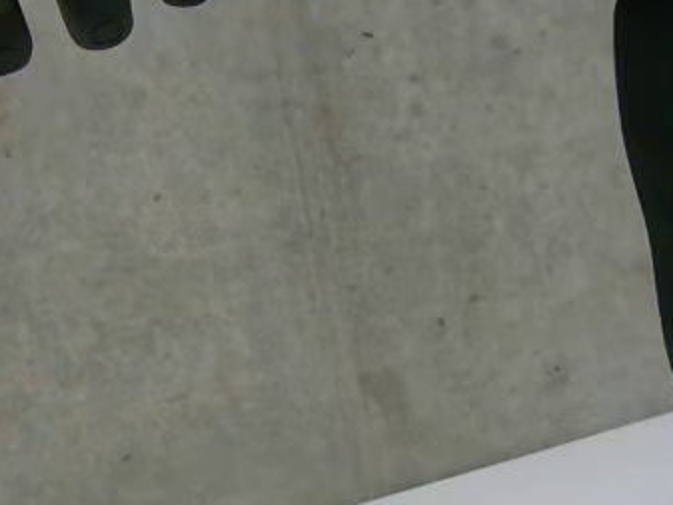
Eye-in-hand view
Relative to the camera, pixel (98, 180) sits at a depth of 66 centimetres.
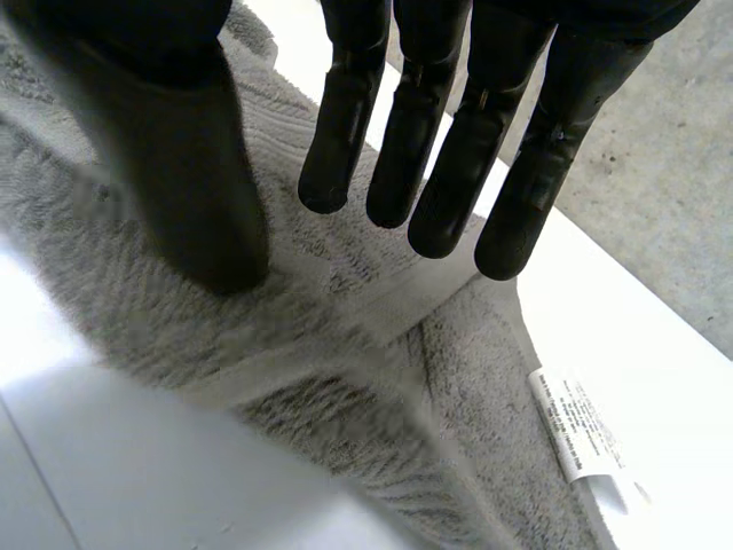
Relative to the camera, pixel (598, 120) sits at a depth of 49 centimetres.
